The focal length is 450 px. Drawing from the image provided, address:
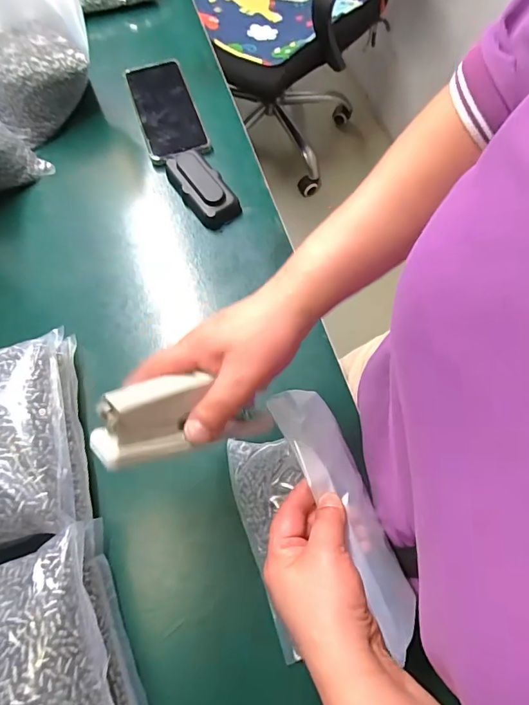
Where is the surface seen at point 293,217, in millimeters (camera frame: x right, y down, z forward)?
(100, -473, 1560)

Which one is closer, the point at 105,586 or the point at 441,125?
the point at 441,125

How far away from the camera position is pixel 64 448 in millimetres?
388

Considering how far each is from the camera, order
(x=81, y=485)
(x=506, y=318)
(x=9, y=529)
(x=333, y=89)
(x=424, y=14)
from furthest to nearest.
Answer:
(x=333, y=89) → (x=424, y=14) → (x=81, y=485) → (x=9, y=529) → (x=506, y=318)

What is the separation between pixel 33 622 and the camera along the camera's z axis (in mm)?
320

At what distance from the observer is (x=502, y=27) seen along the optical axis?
24.8 cm

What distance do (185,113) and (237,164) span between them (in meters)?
0.112

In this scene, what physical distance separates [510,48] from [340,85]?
1409mm

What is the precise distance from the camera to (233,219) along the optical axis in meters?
0.535

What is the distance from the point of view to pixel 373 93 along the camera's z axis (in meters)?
1.544

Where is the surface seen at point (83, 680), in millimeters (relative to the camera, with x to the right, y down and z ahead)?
(-128, 233, 316)

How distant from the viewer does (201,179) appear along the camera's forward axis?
0.523 meters

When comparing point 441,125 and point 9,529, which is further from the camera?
point 9,529

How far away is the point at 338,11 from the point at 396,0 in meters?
0.138

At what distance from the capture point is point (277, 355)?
27.7cm

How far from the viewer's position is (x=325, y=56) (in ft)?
3.513

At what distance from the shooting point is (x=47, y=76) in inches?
20.79

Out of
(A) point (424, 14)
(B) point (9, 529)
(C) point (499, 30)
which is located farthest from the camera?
(A) point (424, 14)

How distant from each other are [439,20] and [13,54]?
3.295ft

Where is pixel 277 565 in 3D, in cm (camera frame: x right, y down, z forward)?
(0.8, 13.6, 28.4)

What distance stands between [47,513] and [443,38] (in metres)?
1.319

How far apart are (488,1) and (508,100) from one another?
1123 millimetres

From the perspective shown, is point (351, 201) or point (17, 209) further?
point (17, 209)
